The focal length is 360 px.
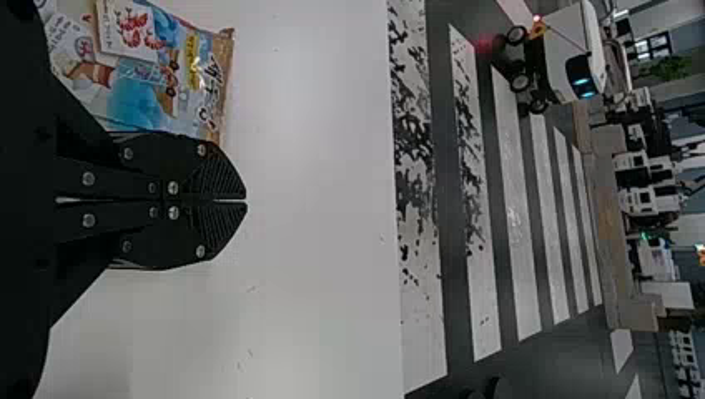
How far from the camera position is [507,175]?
298.5cm

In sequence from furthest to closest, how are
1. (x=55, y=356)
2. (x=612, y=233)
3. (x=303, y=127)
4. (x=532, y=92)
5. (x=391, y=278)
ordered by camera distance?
(x=612, y=233) → (x=532, y=92) → (x=391, y=278) → (x=303, y=127) → (x=55, y=356)

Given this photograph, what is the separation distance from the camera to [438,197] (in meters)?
2.090

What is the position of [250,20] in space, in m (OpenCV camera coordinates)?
(-0.107, -0.176, 0.356)

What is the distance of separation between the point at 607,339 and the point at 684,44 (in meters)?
11.136

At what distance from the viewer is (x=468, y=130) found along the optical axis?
2531 millimetres

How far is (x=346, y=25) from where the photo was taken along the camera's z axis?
1.539 feet

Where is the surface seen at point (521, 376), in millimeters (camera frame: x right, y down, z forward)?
(1189, 1304, 2612)

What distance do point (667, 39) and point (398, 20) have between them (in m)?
13.867

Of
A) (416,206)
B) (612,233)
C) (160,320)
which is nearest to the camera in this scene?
(160,320)

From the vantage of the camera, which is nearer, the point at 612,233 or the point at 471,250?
the point at 471,250

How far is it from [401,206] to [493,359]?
50.84 inches

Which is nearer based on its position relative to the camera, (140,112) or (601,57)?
(140,112)

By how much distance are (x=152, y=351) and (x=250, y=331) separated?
0.076 metres

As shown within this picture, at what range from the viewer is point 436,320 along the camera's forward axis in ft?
6.201

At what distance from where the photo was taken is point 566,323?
3.638 m

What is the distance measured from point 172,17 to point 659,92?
14.932 m

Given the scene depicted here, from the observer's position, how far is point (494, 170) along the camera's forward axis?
2.794 meters

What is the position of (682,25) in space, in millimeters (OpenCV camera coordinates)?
(10071, -5353, 11163)

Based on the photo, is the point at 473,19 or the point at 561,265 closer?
the point at 473,19

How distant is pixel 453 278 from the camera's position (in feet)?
6.838

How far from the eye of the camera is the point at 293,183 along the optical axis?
0.364 meters

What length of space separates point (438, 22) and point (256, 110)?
2450 millimetres
